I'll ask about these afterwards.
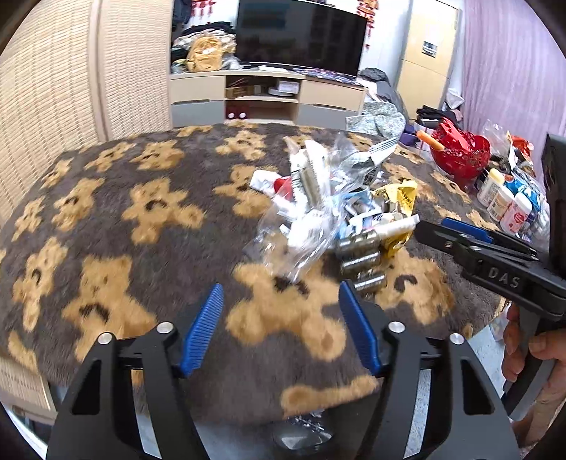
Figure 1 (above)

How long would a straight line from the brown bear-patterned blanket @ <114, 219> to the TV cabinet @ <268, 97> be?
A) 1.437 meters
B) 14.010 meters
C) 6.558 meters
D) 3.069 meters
A)
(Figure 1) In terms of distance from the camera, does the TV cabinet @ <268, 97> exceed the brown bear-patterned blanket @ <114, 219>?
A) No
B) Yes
B)
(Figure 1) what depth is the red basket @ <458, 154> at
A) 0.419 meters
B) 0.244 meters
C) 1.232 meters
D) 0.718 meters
A)
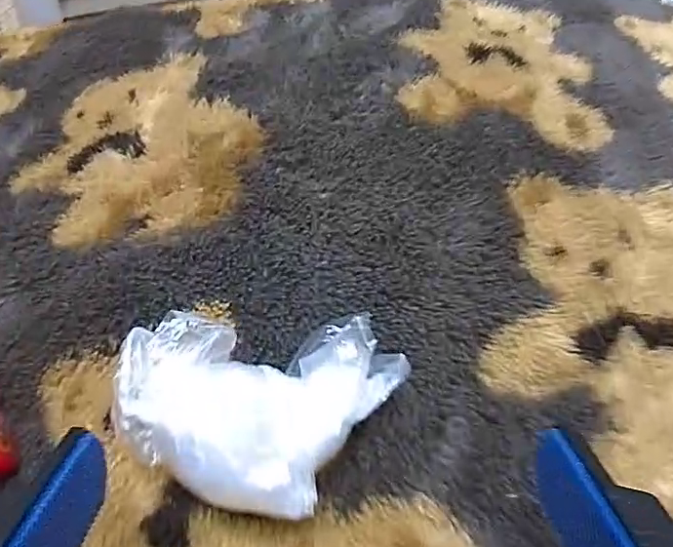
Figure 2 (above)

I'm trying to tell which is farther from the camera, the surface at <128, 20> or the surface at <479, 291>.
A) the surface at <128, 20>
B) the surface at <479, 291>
A)
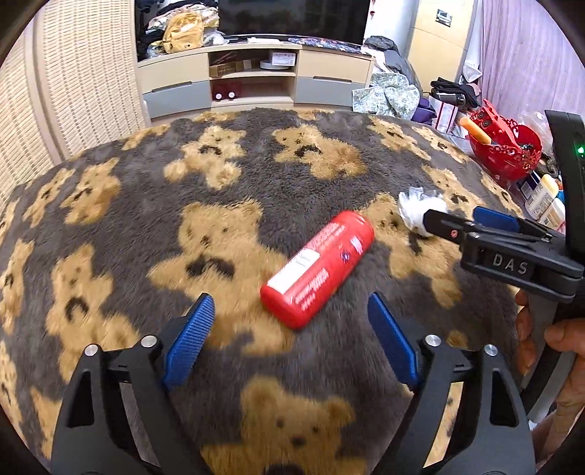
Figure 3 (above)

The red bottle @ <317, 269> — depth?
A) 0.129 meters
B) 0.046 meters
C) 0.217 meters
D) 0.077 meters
A)
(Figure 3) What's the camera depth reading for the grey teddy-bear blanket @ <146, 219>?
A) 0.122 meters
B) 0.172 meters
B)
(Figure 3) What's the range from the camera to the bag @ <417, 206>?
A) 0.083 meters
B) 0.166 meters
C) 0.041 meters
B)
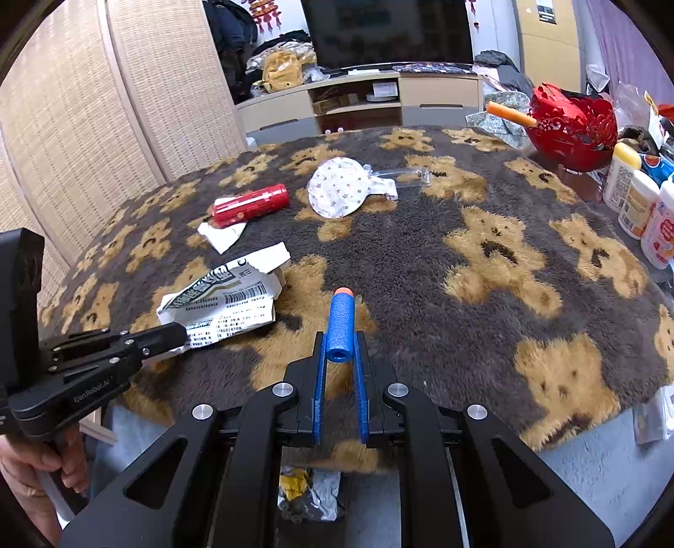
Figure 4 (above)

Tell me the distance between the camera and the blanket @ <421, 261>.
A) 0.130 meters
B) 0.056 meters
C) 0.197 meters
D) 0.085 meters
C)
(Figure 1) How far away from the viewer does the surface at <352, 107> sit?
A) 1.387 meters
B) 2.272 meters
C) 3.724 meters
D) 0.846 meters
A)
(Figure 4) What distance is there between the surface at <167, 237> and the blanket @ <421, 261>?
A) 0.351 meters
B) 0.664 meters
A)
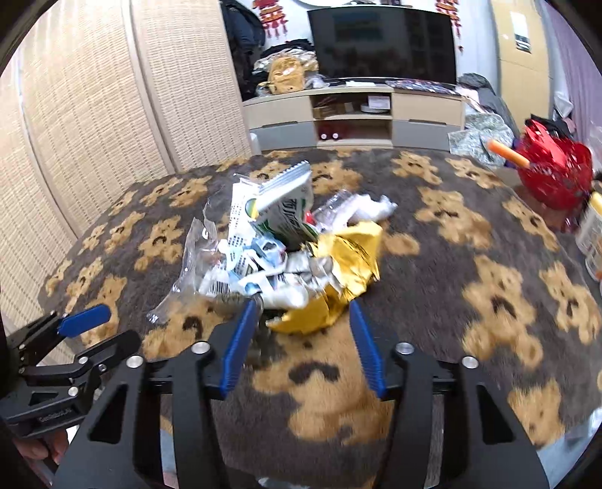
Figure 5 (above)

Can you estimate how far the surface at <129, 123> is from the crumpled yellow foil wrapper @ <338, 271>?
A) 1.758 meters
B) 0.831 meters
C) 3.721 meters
B)
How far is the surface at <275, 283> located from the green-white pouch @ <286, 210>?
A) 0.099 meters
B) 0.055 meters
B)
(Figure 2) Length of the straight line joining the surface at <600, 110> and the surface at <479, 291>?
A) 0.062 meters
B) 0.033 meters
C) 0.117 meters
C)
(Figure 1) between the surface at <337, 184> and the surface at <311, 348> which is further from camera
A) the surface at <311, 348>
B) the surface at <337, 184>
B)
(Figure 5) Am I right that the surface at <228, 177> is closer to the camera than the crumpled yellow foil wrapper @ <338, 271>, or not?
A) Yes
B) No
B)
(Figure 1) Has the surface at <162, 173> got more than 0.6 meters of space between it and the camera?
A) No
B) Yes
A)
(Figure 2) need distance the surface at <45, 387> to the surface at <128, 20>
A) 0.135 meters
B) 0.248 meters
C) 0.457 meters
B)
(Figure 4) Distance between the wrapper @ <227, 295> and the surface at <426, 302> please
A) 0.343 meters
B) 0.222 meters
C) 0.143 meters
C)
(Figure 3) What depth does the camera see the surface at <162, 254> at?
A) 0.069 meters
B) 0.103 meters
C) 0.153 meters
C)
